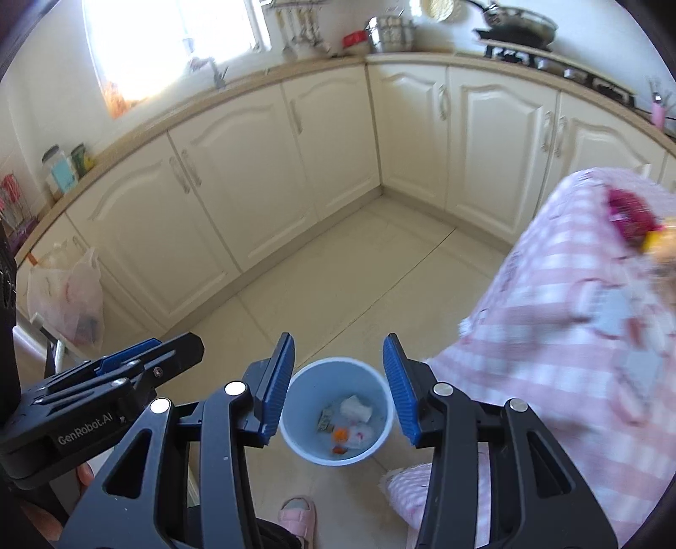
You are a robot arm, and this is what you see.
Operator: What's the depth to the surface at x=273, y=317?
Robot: Maybe 1016 millimeters.
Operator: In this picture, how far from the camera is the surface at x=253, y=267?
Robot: Approximately 1125 millimeters.
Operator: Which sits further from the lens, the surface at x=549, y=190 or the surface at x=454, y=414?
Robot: The surface at x=549, y=190 sits farther back.
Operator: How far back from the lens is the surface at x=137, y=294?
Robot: 787 millimeters, roughly.
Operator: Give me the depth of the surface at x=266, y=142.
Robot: Close to 852 millimeters.
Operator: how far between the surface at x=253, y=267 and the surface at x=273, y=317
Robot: I'd say 261 millimeters.
